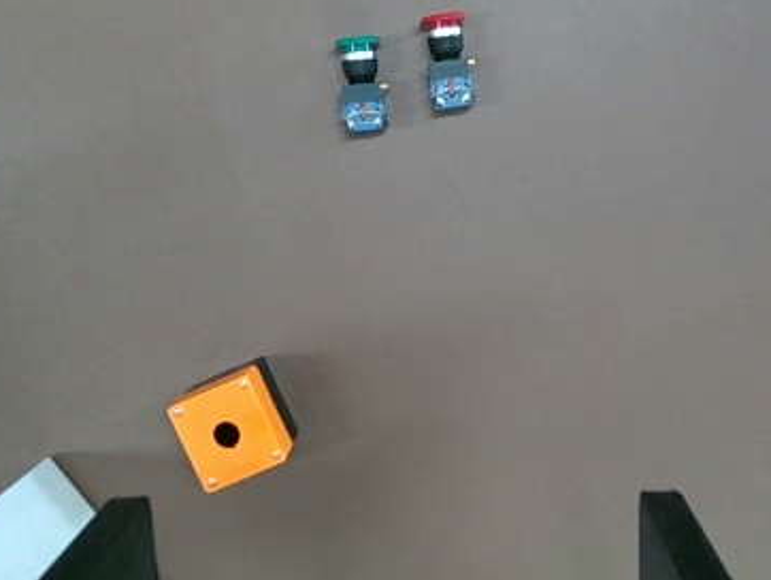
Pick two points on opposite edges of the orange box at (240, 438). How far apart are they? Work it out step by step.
Actual size ≈ 8.3 cm
Edge pixels: (213, 380), (256, 472)
Size in pixels = √((256 − 213)² + (472 − 380)²) = 102 px
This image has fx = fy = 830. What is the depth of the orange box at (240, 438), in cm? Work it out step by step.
Depth = focal length × actual size / size in pixels = 830 × 8.3 / 102 = 67.5 cm
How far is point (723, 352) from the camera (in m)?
0.725
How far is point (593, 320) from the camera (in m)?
0.721
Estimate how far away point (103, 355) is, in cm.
72.1
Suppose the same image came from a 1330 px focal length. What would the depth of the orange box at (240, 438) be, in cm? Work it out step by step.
Depth = focal length × actual size / size in pixels = 1330 × 8.3 / 102 = 108.2 cm
